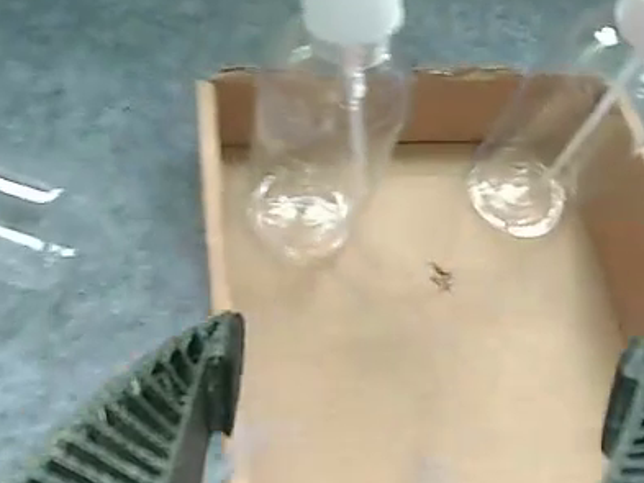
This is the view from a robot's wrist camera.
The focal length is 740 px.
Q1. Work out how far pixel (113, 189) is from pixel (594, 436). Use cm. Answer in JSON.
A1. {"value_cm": 18.6}

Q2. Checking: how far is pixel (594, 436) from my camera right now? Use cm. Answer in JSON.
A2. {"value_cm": 25.6}

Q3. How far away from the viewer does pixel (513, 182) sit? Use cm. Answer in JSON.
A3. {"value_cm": 27.4}

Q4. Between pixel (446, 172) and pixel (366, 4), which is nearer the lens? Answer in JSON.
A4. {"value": "pixel (366, 4)"}

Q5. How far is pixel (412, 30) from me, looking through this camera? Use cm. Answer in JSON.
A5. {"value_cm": 31.5}

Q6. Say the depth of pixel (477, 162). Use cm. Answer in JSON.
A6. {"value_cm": 28.3}

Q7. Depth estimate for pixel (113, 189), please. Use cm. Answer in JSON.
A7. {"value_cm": 26.3}

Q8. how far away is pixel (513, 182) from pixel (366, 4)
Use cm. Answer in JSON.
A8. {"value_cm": 13.3}

